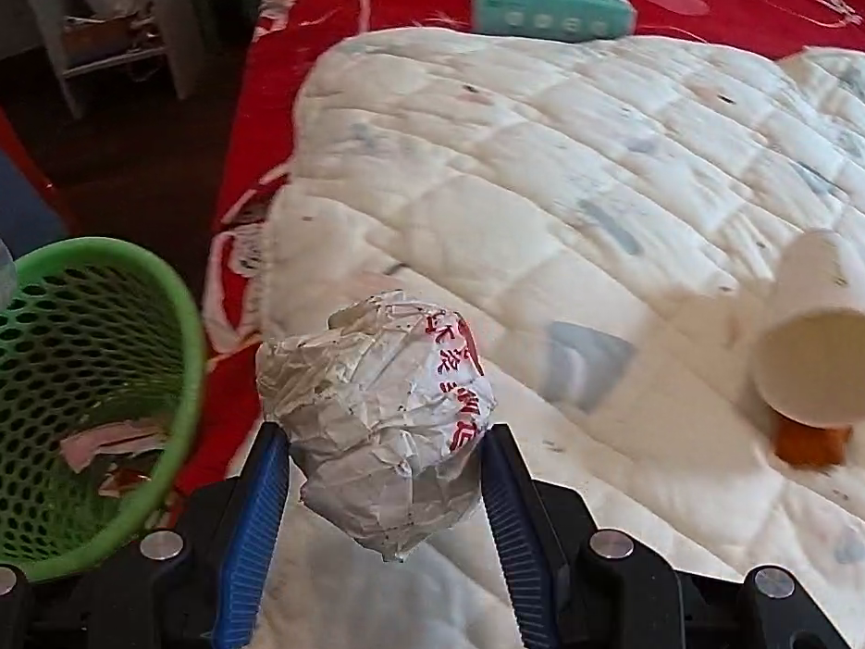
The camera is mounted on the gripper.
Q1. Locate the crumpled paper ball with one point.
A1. 382,418

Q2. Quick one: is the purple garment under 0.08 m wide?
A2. Not in view.

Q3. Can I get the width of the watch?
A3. Not in frame.

